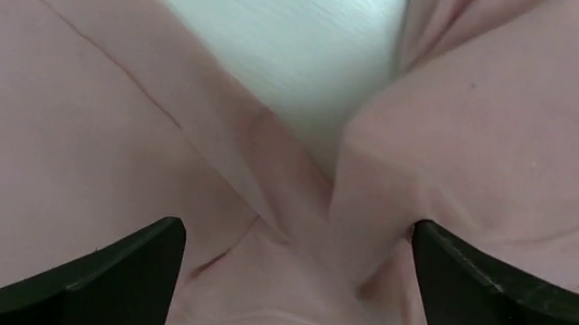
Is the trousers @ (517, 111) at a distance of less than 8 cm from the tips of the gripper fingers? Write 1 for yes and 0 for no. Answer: 0
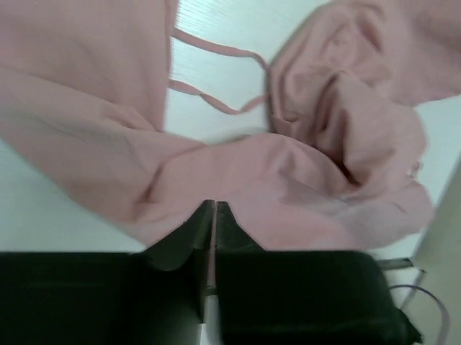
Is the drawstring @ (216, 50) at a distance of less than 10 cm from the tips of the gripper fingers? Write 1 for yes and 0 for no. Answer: 0
